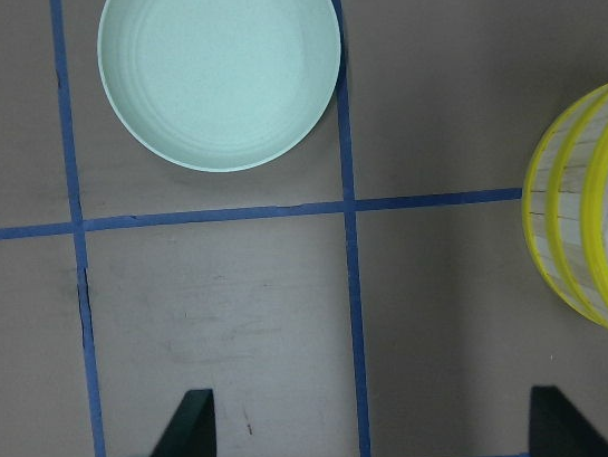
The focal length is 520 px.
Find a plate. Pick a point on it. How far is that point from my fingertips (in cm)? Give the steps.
Where the fingertips would meet: at (368, 399), depth ≈ 16.0 cm
Plate: at (220, 38), depth ≈ 44.5 cm
Forward = object depth - fingertip depth = 44.5 - 16.0 = 28.5 cm
Right of the fingertips ≈ -10.7 cm
Down from the fingertips ≈ -20.7 cm
Total distance = √(forward² + right² + down²) = √(28.5² + (-10.7)² + (-20.7)²) = 36.8 cm
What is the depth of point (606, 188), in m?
0.358
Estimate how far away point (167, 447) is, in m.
0.116
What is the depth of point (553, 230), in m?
0.378
